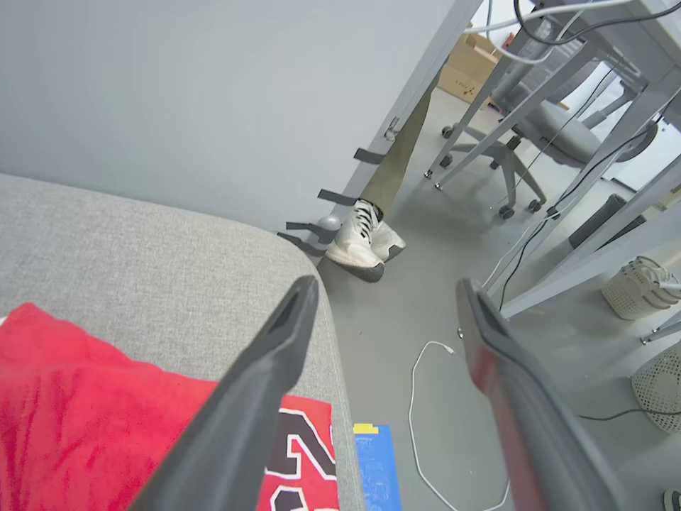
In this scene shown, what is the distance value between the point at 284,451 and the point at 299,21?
15.95 inches

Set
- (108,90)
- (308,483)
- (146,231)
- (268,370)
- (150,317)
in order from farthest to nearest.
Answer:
(108,90), (146,231), (150,317), (308,483), (268,370)

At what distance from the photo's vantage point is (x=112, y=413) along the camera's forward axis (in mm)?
188

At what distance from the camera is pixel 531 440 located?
60mm

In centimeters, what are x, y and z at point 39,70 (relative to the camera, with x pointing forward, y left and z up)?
(39.2, 32.9, 20.2)

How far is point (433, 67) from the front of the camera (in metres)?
0.354

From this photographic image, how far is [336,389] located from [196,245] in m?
0.191

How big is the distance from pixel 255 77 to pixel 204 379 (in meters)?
0.333

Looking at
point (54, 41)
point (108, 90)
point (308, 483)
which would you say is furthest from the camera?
point (108, 90)

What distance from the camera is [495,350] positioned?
0.077 metres

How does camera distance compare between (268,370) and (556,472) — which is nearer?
(556,472)

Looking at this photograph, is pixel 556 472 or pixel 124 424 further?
pixel 124 424

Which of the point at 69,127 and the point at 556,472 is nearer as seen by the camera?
the point at 556,472

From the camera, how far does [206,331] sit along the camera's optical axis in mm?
292

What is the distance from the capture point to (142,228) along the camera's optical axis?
334 millimetres

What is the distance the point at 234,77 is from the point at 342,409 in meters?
0.378

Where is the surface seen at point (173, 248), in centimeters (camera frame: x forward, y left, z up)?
(33.3, 15.3, 0.6)

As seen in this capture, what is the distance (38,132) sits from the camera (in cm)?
44.2

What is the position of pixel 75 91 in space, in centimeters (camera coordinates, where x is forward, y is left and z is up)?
(41.3, 30.3, 18.8)

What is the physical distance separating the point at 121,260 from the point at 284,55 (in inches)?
10.77

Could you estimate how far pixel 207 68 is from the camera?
401 mm

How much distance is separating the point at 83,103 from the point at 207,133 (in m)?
0.137

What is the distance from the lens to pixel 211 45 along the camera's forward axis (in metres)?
0.383
